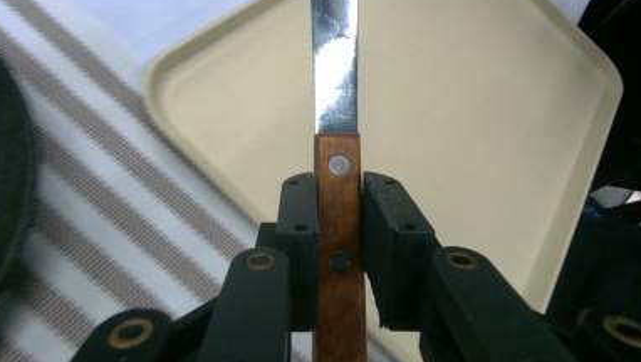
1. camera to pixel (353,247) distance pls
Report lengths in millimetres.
95 mm.
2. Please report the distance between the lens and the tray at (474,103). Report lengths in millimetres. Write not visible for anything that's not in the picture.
296 mm.
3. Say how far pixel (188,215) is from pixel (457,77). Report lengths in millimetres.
236 mm.
